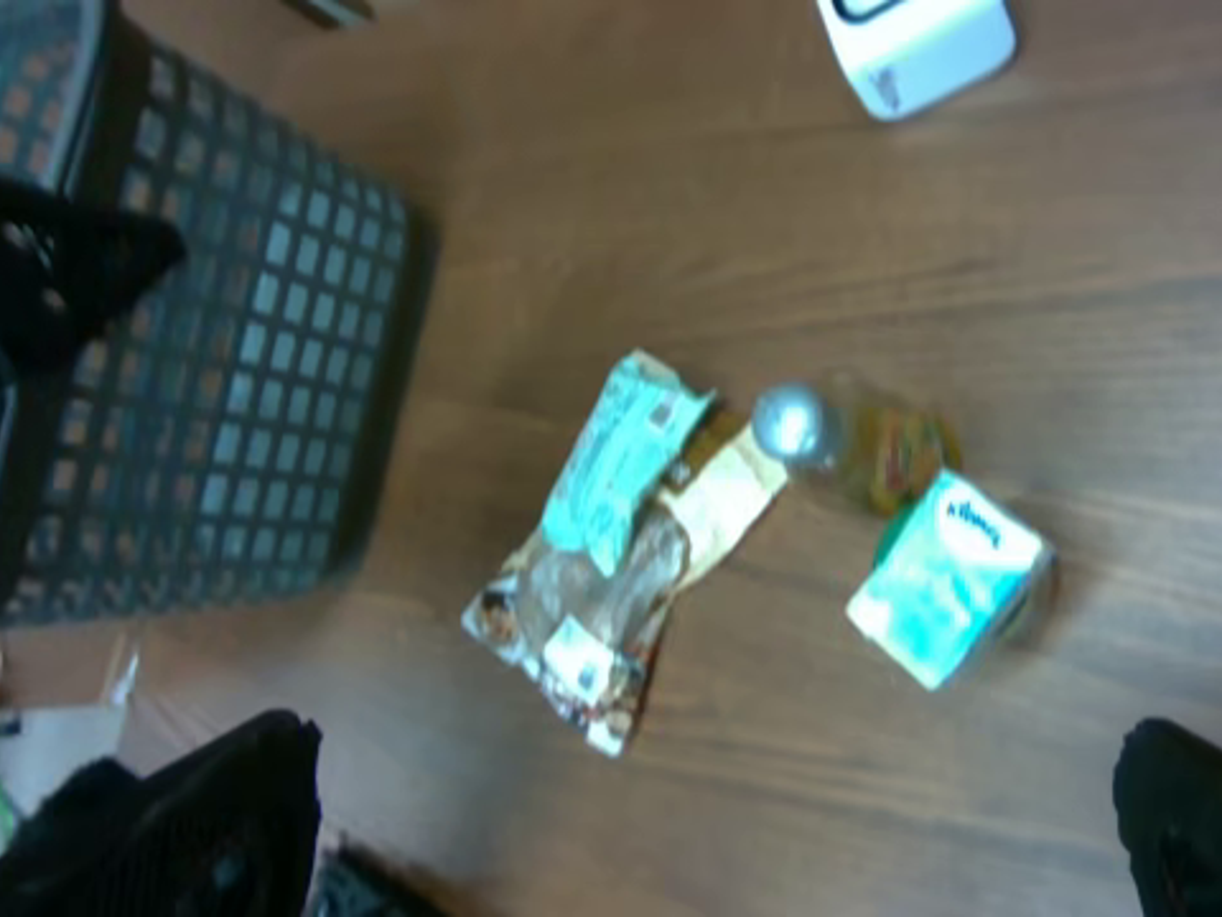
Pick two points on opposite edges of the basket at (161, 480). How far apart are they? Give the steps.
Real size ≈ 36.2 cm
Edge pixels: (182, 57), (182, 604)
Apparent size = 604 - 57 = 547 px
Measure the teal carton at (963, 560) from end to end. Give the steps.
Real size ≈ 7.5 cm
Edge pixels: (888, 652), (1007, 509)
Apparent size = √((1007 - 888)² + (652 - 509)²) = 186 px
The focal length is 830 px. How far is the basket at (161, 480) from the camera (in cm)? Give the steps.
Distance = focal length × real size / apparent size = 830 × 36.2 / 547 = 54.9 cm
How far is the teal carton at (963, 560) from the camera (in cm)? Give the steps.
Distance = focal length × real size / apparent size = 830 × 7.5 / 186 = 33.5 cm
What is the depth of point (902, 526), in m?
0.37
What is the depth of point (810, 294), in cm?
51.5
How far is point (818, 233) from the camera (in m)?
0.52
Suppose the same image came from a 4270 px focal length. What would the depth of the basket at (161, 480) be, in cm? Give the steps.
Distance = focal length × real size / apparent size = 4270 × 36.2 / 547 = 282.6 cm
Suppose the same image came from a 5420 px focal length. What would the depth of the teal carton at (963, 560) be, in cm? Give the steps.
Distance = focal length × real size / apparent size = 5420 × 7.5 / 186 = 218.5 cm
